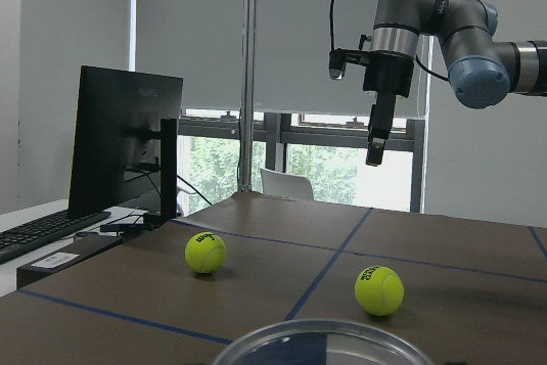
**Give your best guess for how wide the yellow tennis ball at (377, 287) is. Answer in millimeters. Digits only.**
68

